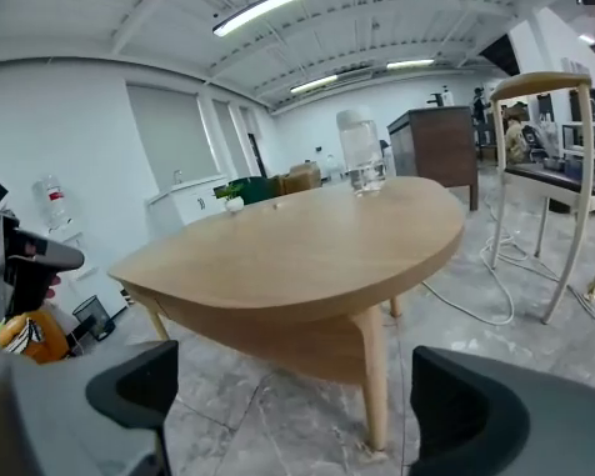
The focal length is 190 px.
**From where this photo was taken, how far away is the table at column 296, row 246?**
17.0 centimetres

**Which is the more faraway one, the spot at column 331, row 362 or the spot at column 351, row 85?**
the spot at column 351, row 85

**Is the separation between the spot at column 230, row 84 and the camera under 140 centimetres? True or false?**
false

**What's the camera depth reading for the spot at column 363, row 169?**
30.7 centimetres

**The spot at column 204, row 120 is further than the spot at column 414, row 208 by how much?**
280.9 centimetres

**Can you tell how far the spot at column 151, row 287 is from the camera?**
17.6 centimetres

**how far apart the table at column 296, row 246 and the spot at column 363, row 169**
21.8 centimetres

